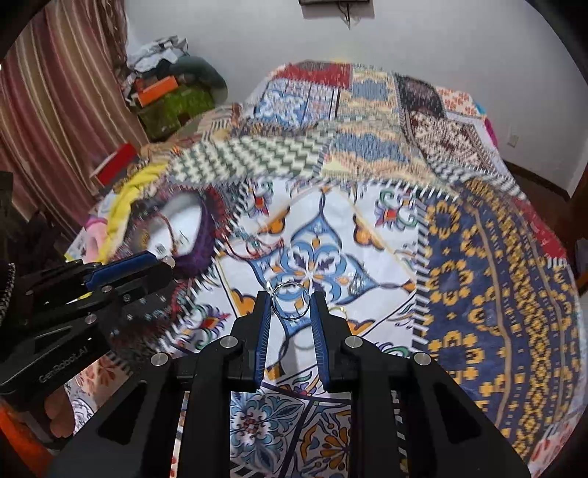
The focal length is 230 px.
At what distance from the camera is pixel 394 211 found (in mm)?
203

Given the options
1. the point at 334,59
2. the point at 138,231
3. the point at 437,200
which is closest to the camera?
the point at 437,200

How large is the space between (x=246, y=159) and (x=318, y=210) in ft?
0.473

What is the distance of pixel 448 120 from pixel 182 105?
5.078 ft

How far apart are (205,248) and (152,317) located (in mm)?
90

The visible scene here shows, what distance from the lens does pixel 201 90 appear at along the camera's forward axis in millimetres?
1334

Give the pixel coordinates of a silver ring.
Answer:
(290, 300)

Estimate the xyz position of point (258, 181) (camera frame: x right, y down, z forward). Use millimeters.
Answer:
(-32, -72, 256)

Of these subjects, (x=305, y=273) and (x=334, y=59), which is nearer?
(x=305, y=273)

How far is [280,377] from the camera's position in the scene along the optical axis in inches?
5.76

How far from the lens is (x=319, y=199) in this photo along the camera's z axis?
0.221m

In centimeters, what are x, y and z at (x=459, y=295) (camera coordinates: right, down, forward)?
(13.1, 4.0, 13.3)

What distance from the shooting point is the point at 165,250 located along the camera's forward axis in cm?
21.4

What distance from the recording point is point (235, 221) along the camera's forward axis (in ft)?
0.833

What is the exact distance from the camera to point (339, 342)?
0.261 feet

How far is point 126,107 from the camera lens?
1.185 metres

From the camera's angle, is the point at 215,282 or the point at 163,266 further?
the point at 215,282

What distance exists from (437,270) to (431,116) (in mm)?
529
